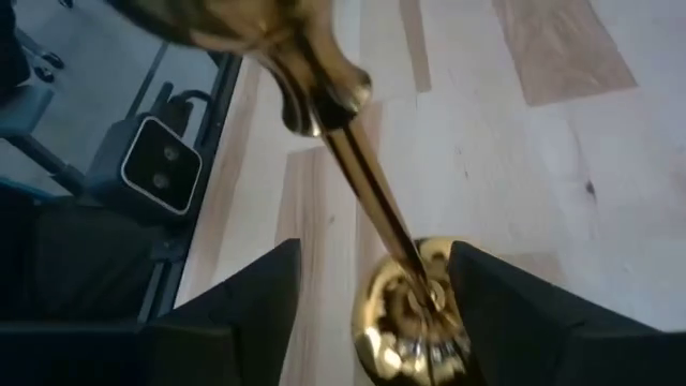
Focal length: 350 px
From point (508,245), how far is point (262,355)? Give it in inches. Approx. 4.3 in
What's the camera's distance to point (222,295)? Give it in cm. Approx. 6.9 cm
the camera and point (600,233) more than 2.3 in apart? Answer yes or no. Yes
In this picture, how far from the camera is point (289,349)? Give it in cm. Approx. 15.0 cm
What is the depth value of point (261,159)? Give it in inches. Approx. 8.5 in
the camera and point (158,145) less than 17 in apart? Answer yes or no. Yes
